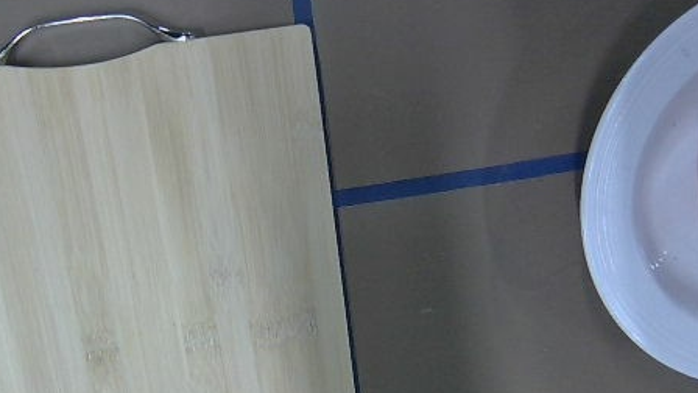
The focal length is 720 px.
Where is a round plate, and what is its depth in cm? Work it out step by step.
Pixel: (695, 298)
Opposite edges: (680, 17), (680, 371)
Apparent size = 371 − 17 = 354 px
Real size ≈ 19.3 cm
Depth = focal length × real size ÷ apparent size = 720 × 19.3 ÷ 354 = 39.3 cm
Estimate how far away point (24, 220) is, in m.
0.393
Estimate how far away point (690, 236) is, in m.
0.414
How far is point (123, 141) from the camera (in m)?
0.385
